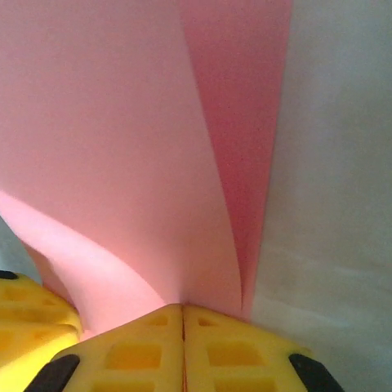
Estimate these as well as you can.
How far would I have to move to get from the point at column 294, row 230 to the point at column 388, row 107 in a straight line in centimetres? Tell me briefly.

2.7cm

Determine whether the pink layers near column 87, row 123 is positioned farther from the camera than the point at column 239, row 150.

yes

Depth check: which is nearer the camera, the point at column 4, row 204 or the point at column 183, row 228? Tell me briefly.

The point at column 183, row 228 is nearer.

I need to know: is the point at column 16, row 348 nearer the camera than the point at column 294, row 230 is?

no

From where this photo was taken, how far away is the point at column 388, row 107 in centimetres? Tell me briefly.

Roughly 4.8cm from the viewpoint.

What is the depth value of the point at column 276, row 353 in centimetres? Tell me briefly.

About 6.3cm.

